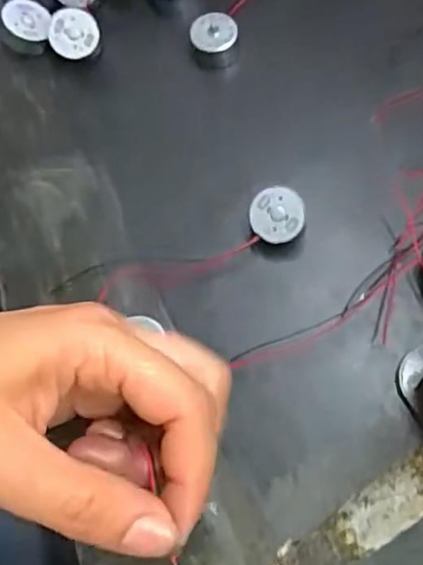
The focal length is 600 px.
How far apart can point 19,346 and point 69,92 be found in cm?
18.1

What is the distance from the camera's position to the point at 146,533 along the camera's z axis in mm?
176

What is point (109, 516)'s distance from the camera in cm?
17.2

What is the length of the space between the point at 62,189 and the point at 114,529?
0.169 m

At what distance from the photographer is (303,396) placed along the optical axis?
24.3 cm

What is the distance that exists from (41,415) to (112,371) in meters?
0.027

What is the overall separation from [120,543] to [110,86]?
0.228 meters

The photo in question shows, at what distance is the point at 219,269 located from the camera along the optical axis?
0.867ft

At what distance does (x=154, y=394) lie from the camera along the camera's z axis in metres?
0.179

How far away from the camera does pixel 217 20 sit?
30.1 centimetres

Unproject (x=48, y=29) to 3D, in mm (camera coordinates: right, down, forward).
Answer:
(-78, -124, 307)

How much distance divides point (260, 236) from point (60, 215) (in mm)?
95

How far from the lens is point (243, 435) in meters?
0.239

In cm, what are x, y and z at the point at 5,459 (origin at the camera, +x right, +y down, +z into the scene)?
(-5.4, 4.8, 17.3)

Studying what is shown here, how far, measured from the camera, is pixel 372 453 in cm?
23.0

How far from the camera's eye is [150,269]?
0.266 m

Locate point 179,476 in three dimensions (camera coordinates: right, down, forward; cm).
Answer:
(-0.8, 5.6, 17.9)
